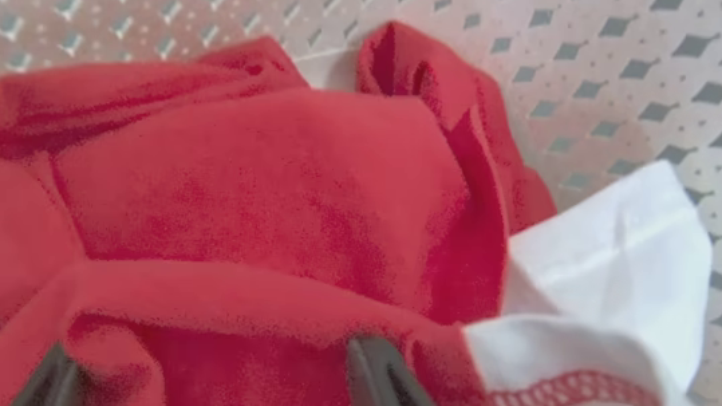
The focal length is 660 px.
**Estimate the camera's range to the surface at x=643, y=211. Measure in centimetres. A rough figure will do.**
19

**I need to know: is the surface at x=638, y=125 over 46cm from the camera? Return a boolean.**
False

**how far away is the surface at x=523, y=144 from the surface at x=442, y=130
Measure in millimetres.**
50

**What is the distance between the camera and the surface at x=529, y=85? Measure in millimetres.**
219

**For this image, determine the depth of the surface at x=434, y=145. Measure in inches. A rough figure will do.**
7

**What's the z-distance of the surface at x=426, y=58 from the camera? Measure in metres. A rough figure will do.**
0.20

